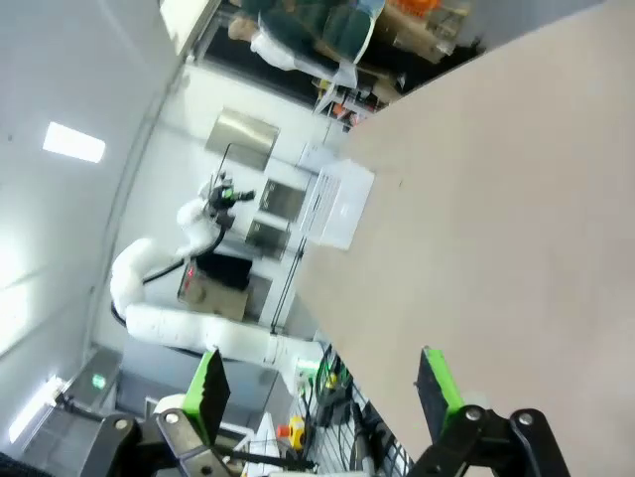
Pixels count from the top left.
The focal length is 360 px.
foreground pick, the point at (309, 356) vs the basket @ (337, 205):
the basket @ (337, 205)
